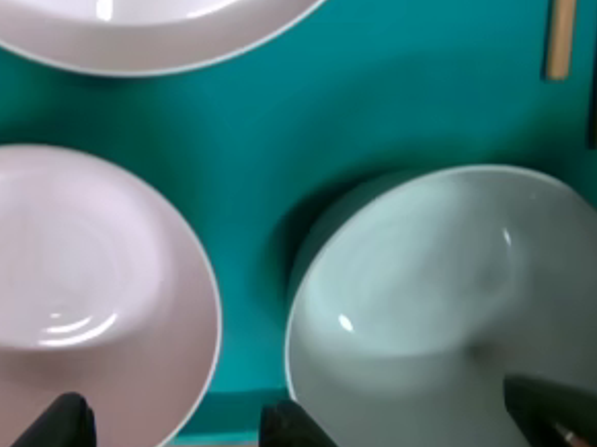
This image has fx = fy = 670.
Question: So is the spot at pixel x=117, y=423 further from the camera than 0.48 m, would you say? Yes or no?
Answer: no

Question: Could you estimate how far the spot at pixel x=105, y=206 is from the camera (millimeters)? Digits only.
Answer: 228

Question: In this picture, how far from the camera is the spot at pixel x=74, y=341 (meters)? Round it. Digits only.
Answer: 0.25

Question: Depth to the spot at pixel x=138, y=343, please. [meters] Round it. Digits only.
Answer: 0.24

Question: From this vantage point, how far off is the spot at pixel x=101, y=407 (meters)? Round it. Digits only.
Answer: 0.24

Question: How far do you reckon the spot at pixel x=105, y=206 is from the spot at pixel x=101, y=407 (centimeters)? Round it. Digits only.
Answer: 7

